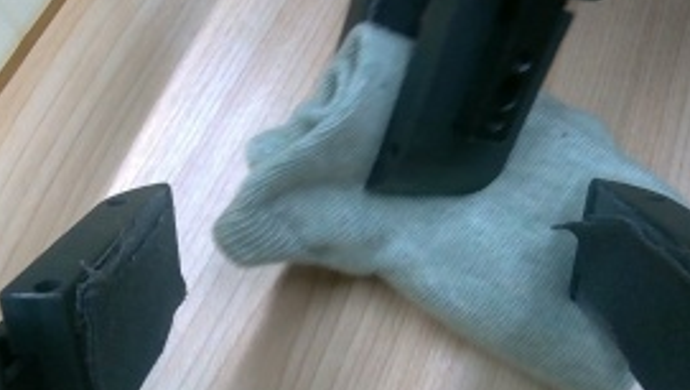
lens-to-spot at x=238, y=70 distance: 15 cm.
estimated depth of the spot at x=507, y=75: 9 cm.
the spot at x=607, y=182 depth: 9 cm.
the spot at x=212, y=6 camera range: 16 cm.
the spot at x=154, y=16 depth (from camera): 16 cm.
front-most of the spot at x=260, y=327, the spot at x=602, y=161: The spot at x=602, y=161.
